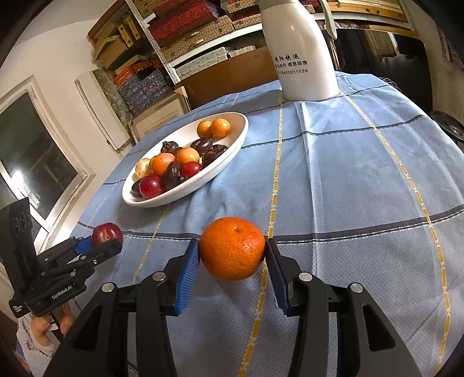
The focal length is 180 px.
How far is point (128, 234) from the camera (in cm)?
24.6
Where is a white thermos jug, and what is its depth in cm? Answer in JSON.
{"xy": [298, 50], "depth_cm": 24.2}
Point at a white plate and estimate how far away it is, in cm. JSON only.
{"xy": [186, 135], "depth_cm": 38.5}
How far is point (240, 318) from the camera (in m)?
0.111
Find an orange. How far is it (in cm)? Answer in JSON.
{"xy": [232, 242], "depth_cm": 10.8}
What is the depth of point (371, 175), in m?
0.144
